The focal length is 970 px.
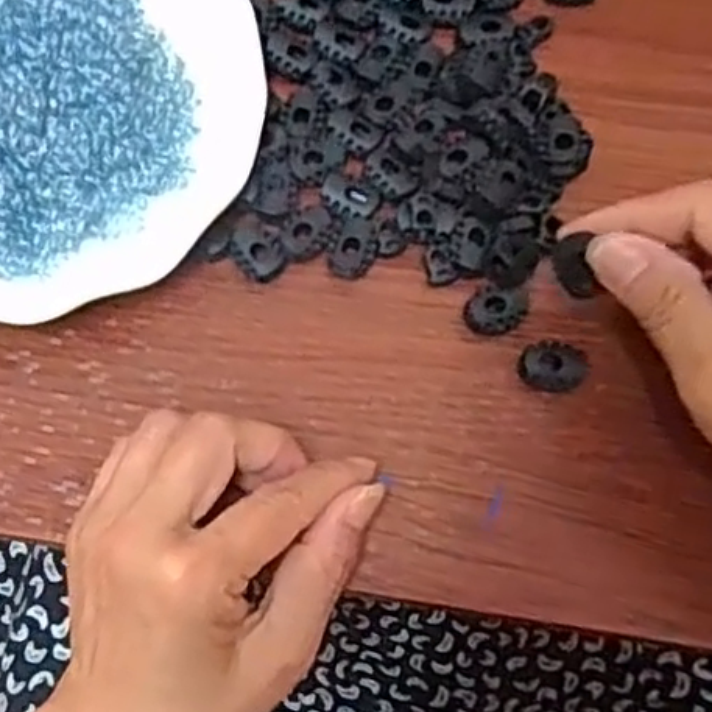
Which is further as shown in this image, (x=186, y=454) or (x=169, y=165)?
(x=169, y=165)

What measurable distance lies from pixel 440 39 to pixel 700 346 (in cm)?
16.9

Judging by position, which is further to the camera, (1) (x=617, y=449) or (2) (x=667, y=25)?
(2) (x=667, y=25)

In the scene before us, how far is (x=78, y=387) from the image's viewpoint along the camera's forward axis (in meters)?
0.345

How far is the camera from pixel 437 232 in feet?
1.234

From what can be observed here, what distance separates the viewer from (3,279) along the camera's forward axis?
0.332 m

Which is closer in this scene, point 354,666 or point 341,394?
point 341,394

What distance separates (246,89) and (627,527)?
21.1cm

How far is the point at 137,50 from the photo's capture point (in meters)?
0.367

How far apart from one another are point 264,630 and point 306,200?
16.4 centimetres

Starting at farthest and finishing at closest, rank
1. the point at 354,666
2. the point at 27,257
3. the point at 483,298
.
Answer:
the point at 354,666 → the point at 483,298 → the point at 27,257

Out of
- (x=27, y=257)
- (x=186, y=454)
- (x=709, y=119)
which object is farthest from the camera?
(x=709, y=119)

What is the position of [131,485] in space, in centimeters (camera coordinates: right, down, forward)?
(-7.1, 4.1, 29.4)

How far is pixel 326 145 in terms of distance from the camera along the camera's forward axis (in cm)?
38.3

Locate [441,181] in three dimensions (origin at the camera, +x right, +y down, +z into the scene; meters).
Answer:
(0.029, -0.065, 0.383)

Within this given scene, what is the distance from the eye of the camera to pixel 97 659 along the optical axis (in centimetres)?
29.2

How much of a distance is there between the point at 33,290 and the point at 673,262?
8.35 inches

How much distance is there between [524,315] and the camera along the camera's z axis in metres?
0.374

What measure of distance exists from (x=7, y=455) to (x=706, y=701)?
1.176ft

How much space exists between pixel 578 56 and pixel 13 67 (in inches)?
8.85

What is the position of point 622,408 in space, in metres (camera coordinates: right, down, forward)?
(0.093, 0.020, 0.374)

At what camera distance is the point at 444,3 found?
41.4 cm

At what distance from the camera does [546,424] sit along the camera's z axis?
367 mm
